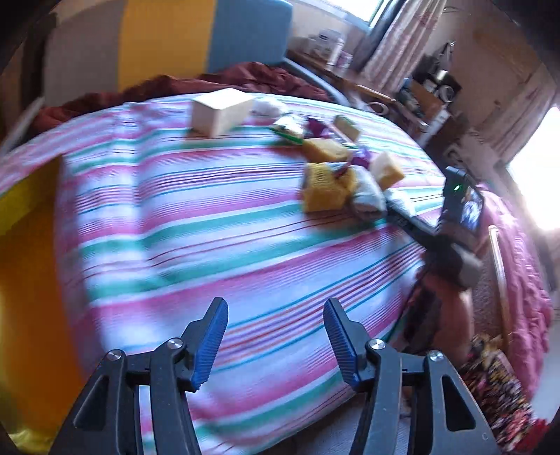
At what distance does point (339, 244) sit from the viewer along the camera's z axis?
0.239m

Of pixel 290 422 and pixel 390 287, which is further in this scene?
pixel 390 287

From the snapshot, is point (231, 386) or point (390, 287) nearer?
point (231, 386)

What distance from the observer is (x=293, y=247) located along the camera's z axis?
0.217m

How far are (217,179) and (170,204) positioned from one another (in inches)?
2.56

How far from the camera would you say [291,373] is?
0.504ft

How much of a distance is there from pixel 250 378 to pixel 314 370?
2.19 inches

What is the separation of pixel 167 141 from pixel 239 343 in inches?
10.65

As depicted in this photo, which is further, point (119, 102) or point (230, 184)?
point (119, 102)

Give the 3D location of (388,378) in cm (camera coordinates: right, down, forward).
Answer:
(3.9, 4.6, 5.5)

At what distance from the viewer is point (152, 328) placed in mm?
141

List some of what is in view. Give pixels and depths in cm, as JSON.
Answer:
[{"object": "white box", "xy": [220, 110], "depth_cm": 24.2}]

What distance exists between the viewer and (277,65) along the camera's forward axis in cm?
76.1

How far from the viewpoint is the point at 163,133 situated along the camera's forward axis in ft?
0.839

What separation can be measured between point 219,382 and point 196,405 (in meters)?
0.028

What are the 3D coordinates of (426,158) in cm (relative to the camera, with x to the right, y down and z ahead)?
(54.5, -31.0, 59.1)

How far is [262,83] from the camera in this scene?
21.12 inches

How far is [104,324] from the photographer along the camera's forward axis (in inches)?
4.89
